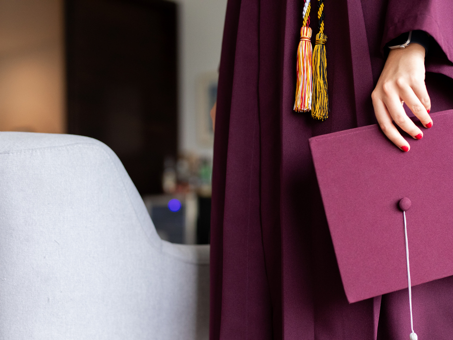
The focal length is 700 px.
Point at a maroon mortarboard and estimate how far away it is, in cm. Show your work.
Position in the image: (378, 212)
Edges: (340, 133), (452, 274)
Span in the image = √((452 - 340)² + (274 - 133)²) = 180 px
Physical span ≈ 25.4 cm
Depth = focal length · physical span / span in the image = 700 · 25.4 / 180 = 98.8 cm
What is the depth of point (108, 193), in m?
1.14
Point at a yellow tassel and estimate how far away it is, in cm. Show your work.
Position in the image: (320, 79)
Edges: (320, 32), (320, 119)
Span in the image = 119 - 32 = 87 px
Physical span ≈ 13.3 cm
Depth = focal length · physical span / span in the image = 700 · 13.3 / 87 = 107.0 cm
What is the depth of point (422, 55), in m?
1.01
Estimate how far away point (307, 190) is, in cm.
108.5
